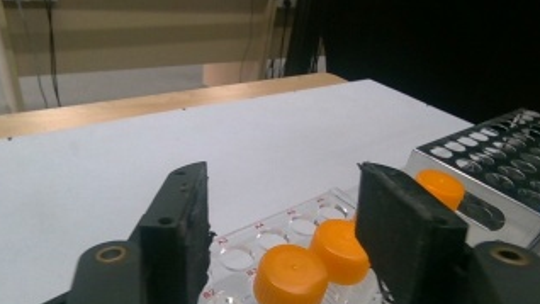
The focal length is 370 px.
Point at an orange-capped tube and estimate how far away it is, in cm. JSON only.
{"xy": [445, 187], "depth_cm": 15.8}
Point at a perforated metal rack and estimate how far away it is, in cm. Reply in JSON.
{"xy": [525, 158], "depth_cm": 30.9}
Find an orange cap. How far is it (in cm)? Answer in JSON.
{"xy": [292, 277], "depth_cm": 10.4}
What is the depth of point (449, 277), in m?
0.072
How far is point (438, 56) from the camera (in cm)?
116.6
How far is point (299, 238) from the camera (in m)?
0.199
